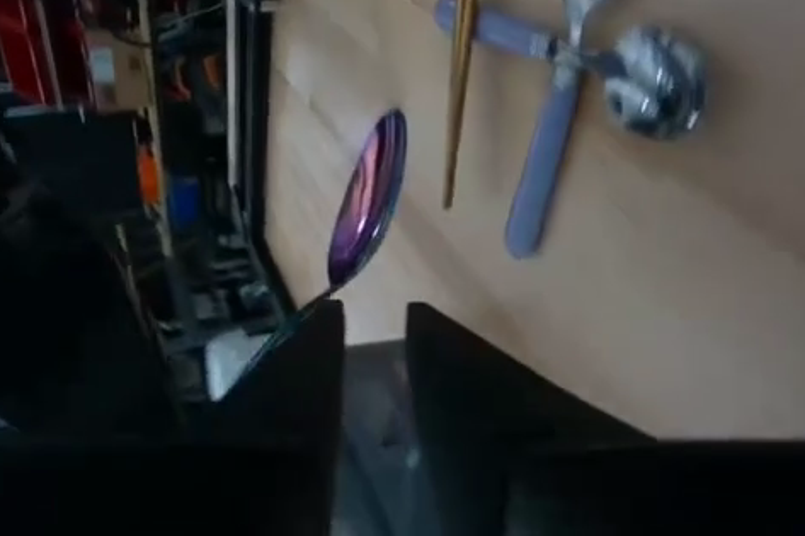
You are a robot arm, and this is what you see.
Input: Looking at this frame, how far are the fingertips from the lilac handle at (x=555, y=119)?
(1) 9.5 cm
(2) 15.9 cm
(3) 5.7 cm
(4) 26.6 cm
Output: 2
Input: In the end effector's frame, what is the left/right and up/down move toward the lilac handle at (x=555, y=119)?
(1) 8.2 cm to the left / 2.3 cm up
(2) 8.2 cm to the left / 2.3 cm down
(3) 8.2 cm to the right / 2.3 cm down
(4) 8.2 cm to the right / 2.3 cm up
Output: 4
